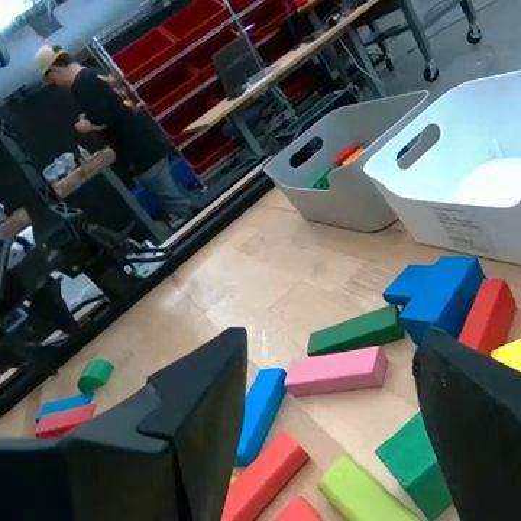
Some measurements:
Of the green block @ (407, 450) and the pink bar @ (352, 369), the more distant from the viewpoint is the pink bar.
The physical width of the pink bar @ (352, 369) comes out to 25 mm.
